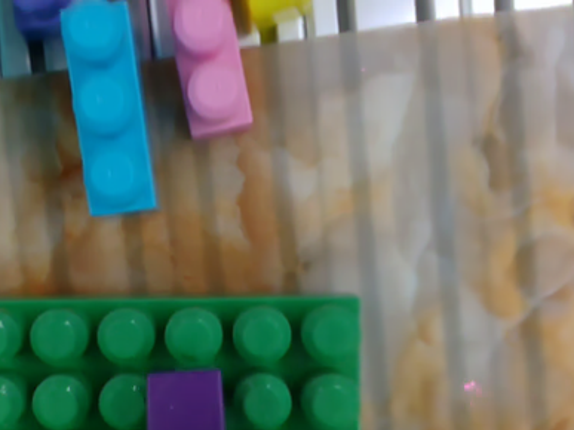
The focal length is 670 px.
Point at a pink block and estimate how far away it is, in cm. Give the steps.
Pixel: (209, 54)
Endpoints: (178, 70), (241, 58)
Size in pixels = sqrt((241 - 178)^2 + (70 - 58)^2) = 64 px
Actual size: about 3.1 cm
Distance from the camera = focal length * actual size / size in pixels = 670 * 3.1 / 64 = 32.5 cm
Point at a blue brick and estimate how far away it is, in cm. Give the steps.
Pixel: (128, 180)
Endpoints: (75, 112), (141, 102)
Size in pixels = sqrt((141 - 75)^2 + (112 - 102)^2) = 67 px
Actual size: about 3.1 cm
Distance from the camera = focal length * actual size / size in pixels = 670 * 3.1 / 67 = 31.0 cm
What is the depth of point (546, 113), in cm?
34.5
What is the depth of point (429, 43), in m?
0.345
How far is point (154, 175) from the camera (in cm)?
35.0
